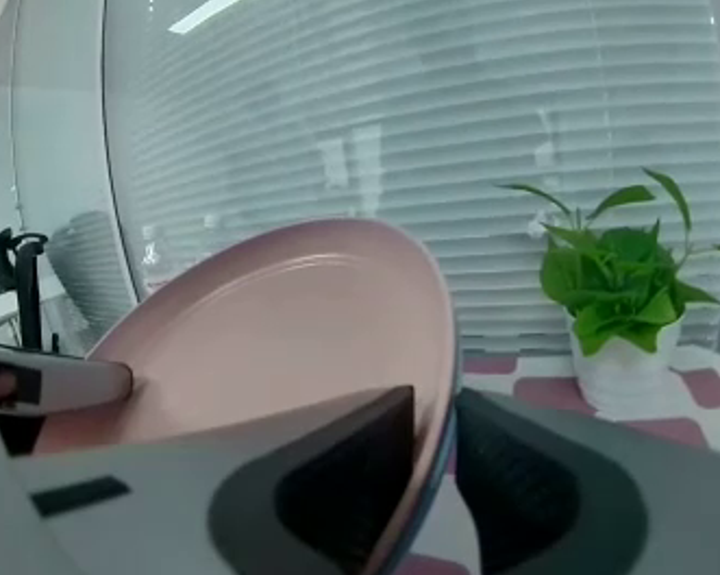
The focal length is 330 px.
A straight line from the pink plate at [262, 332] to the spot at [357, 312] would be 6.4 cm long.
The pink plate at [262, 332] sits 19.6 cm from the camera.
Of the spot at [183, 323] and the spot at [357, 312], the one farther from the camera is the spot at [183, 323].
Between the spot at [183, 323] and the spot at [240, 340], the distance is 6.2 cm.
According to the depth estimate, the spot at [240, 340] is 20.1 cm from the camera.
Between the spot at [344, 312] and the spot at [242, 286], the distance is 9.2 cm.
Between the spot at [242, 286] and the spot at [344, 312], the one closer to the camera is the spot at [344, 312].
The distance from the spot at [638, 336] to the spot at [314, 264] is 21.9 cm.
